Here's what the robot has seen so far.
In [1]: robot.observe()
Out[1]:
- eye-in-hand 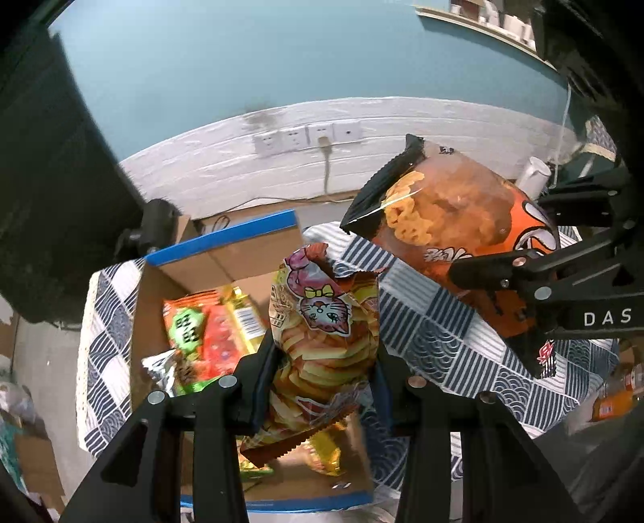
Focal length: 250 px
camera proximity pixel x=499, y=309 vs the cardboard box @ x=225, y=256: pixel x=499, y=309
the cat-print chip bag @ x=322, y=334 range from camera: 8.7cm
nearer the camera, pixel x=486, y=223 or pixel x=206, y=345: pixel x=486, y=223
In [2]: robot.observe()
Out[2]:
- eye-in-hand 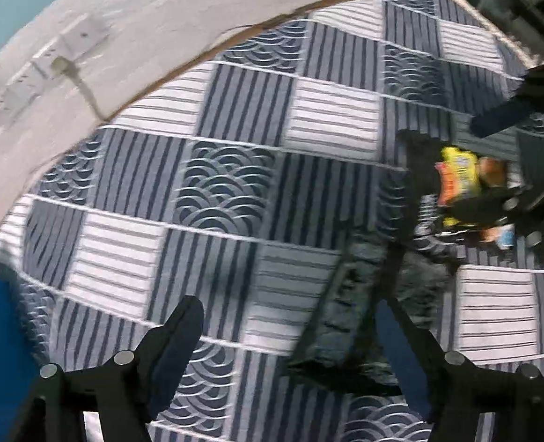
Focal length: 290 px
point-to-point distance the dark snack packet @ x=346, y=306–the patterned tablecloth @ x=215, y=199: 11.7cm
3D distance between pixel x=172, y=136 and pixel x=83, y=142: 8.8cm
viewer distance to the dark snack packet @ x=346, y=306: 17.2cm
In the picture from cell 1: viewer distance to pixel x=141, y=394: 19.3cm
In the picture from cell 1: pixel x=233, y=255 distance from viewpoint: 31.6cm
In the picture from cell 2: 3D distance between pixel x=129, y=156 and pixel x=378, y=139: 20.1cm
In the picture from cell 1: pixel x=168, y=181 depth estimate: 71.9cm
